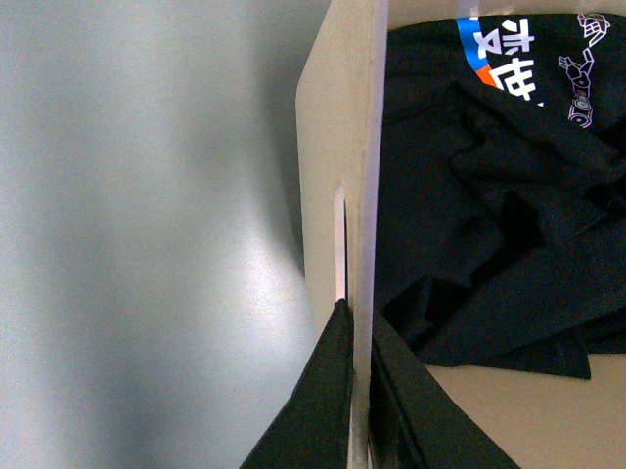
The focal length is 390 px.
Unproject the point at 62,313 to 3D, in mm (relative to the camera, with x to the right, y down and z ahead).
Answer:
(-208, 61, 322)

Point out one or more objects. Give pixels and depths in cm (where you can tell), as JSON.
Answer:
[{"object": "garment", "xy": [489, 195], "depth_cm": 28.3}, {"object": "slot handle", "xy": [339, 245]}]

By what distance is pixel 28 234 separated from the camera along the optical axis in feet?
1.019

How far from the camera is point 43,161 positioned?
30.7cm

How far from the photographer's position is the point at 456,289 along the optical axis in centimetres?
28.8

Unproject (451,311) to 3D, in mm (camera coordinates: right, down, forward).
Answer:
(102, 52, 287)

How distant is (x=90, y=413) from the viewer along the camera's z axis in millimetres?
335

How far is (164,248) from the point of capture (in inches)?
12.91

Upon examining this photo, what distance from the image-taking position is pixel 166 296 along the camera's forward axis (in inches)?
13.13

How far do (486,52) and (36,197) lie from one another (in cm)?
35.9

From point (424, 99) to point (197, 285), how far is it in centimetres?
23.5

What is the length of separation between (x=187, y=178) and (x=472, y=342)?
256 mm

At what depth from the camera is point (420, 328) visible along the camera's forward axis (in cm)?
28.3

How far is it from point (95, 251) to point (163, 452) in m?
0.191

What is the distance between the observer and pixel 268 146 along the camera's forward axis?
1.076ft
